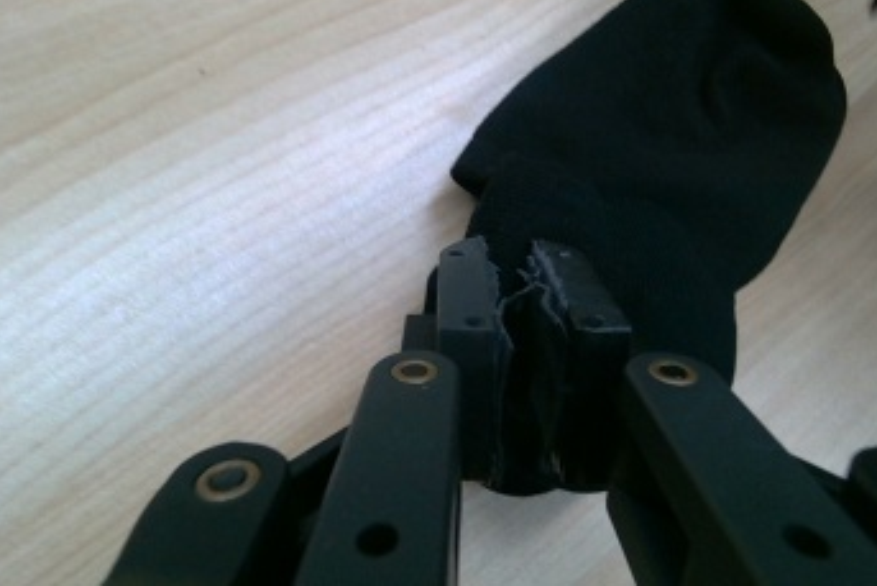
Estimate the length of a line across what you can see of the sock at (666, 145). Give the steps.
Actual span ≈ 9.5 cm
Opposite edges: (522, 81), (800, 205)
Span in pixels = √((800 − 522)² + (205 − 81)²) = 304 px
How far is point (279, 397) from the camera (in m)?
0.132
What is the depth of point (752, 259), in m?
0.169
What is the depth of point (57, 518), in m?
0.116
